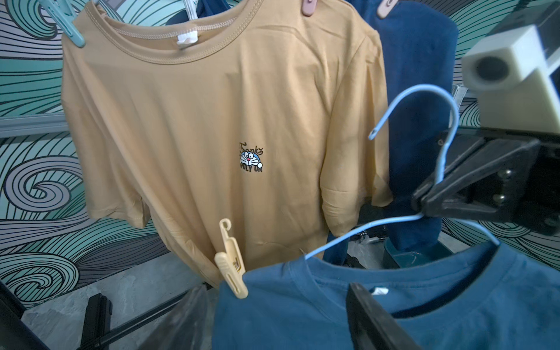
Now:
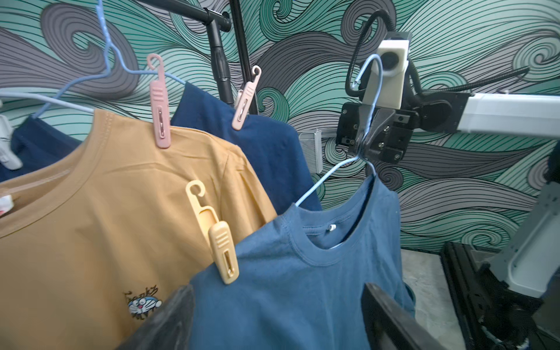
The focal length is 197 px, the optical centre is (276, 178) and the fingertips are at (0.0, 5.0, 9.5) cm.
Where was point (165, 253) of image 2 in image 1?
[277, 122]
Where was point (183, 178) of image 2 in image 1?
[313, 53]
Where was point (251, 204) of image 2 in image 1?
[367, 103]
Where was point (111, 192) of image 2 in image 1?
[255, 48]
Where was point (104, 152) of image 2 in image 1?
[261, 6]
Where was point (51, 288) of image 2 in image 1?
[202, 116]
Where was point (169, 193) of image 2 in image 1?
[297, 65]
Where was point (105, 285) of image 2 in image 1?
[232, 131]
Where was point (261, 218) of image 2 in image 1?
[371, 122]
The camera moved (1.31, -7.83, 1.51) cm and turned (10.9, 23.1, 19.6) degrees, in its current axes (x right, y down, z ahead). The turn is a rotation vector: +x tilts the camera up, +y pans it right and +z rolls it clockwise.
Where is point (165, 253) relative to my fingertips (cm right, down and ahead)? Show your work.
In image 1: (277, 122)
Lens distortion: small, but non-square pixels can throw off triangulation
Depth by eye ~ 22.0 cm
Right of the camera ~ -12.5 cm
Down from the camera ~ 7.8 cm
Offset = (right, down, depth) - fingertips = (-12.5, 7.8, 22.0) - (0.0, 5.0, 9.5) = (-12.5, 2.8, 12.5) cm
Is that point where the fingertips would close? no
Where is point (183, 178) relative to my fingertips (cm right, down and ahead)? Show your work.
In image 1: (313, 53)
Lens distortion: small, but non-square pixels can throw off triangulation
Depth by eye ~ 21.4 cm
Right of the camera = (x - centre x) * depth / focal length = (183 - 276) * 21.4 / 197 = -10.1 cm
Down from the camera = (y - centre y) * depth / focal length = (178 - 178) * 21.4 / 197 = 0.0 cm
Offset = (right, down, depth) - fingertips = (-10.1, 0.0, 21.4) - (0.0, 5.0, 9.5) = (-10.1, -5.0, 11.9) cm
Is that point where the fingertips would close? no
